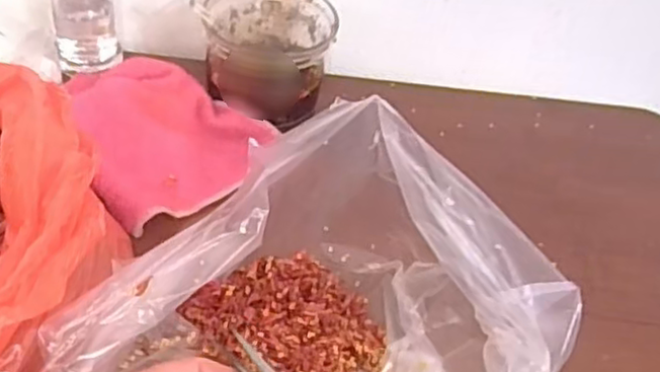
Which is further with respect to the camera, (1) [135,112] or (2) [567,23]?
(2) [567,23]

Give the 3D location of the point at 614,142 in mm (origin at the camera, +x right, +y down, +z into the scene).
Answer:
(236, -34, 637)

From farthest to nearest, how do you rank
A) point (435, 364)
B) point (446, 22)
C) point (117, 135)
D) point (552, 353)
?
point (446, 22) → point (117, 135) → point (435, 364) → point (552, 353)

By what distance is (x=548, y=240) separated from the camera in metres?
0.54

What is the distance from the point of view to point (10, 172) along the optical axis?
1.091 feet

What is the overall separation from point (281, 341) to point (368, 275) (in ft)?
0.28

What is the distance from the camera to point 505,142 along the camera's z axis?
0.61 meters

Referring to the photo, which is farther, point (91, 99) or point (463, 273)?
point (91, 99)

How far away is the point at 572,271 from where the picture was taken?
1.704 ft

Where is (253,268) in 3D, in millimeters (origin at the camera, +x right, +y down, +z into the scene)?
(-49, 52, 439)

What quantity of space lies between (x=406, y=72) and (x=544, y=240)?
195 mm

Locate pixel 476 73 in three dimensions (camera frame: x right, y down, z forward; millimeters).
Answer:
(124, -95, 649)

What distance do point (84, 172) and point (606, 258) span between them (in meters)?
0.38

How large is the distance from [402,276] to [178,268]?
148 millimetres

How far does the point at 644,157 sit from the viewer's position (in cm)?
62.7

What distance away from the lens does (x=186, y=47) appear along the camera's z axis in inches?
24.37

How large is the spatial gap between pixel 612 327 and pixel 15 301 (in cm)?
38.0

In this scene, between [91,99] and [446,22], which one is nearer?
[91,99]

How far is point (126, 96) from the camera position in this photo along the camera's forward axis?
0.53 meters

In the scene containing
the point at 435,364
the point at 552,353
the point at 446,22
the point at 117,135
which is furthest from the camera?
the point at 446,22

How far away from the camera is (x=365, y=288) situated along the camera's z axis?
1.489 feet

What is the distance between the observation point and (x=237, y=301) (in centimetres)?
41.1

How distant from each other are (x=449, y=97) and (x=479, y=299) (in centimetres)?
30.7
